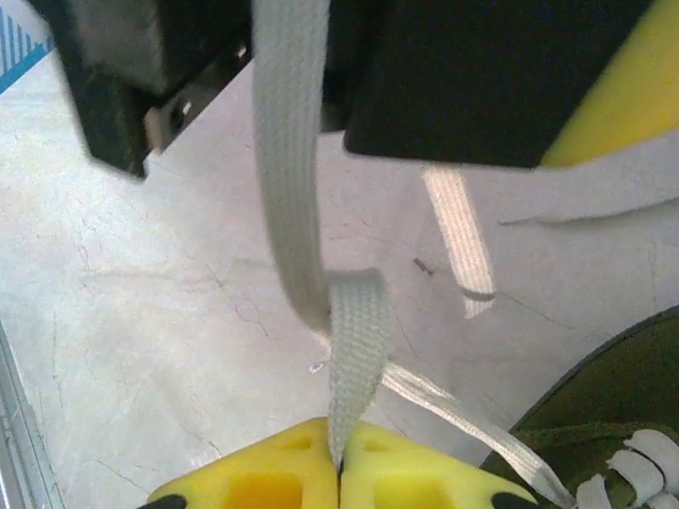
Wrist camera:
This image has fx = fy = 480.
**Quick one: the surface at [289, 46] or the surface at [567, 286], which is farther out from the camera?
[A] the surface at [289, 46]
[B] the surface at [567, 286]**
[B] the surface at [567, 286]

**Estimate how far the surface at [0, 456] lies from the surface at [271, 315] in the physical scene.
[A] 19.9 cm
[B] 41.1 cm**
[A] 19.9 cm

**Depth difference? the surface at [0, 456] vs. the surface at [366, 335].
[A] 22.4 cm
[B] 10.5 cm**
[A] 22.4 cm

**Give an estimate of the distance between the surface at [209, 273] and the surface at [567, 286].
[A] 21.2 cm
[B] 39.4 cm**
[A] 21.2 cm

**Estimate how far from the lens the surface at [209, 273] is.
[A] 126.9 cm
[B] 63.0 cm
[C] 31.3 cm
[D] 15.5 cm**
[C] 31.3 cm

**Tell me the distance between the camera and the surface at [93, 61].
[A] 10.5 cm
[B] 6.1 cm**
[B] 6.1 cm

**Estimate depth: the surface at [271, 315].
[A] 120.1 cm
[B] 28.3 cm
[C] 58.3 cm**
[B] 28.3 cm

